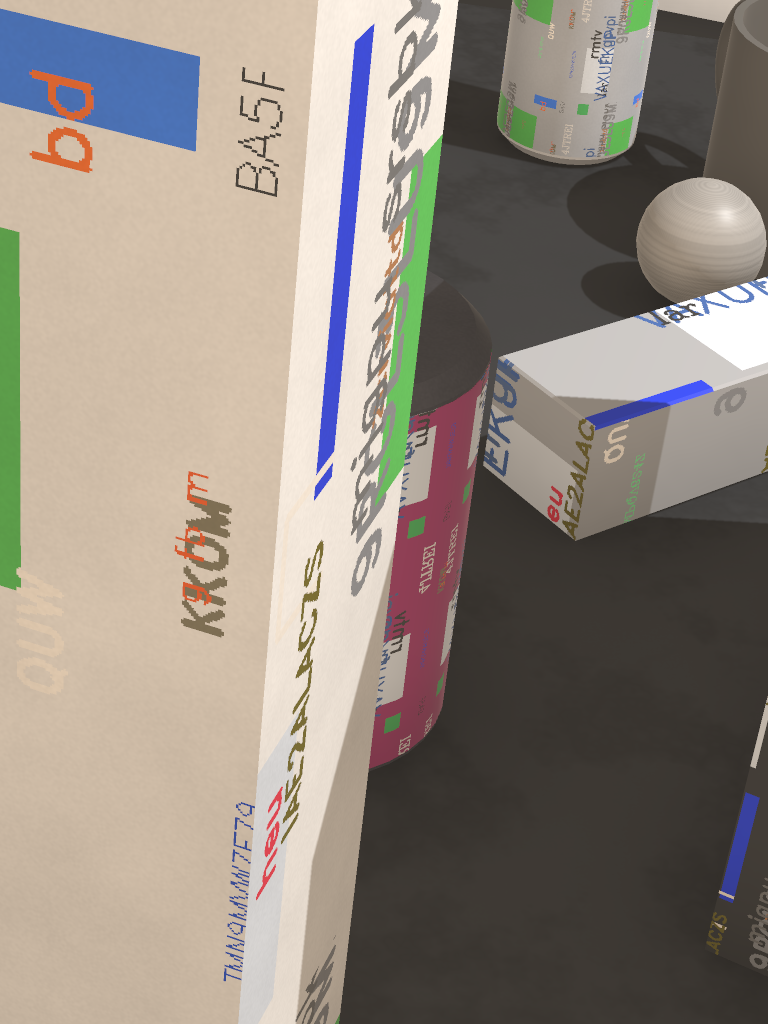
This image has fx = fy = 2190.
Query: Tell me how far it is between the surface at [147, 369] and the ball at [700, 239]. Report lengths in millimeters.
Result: Close to 445 mm.
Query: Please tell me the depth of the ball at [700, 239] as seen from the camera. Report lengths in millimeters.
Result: I'd estimate 706 mm.
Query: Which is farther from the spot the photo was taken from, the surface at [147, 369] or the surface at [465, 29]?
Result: Farther: the surface at [465, 29]
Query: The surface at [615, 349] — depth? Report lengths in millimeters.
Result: That's 630 mm.
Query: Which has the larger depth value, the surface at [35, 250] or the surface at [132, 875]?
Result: the surface at [132, 875]
